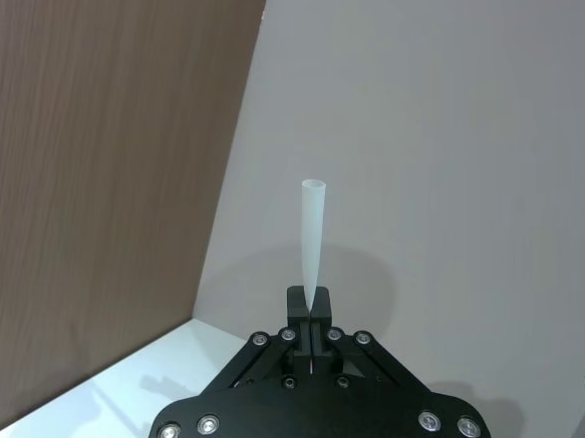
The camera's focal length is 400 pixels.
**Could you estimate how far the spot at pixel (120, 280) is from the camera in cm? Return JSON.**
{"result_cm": 56.9}

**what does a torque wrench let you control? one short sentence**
it lets you control how tightly a bolt or nut is turned.

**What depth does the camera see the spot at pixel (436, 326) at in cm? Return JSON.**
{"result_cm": 67.7}

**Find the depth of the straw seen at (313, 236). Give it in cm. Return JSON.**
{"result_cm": 16.2}

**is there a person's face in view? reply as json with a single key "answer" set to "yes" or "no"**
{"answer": "no"}

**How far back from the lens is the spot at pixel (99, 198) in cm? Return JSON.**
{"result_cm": 47.9}

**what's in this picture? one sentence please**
a black gripper with metal screws holds a thin white tube upright, with a plain grey surface and a brown wood-grain panel behind it.

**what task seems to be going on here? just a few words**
gripping a thin white tube

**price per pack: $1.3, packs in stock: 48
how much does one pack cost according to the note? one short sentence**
one pack costs $1.3.

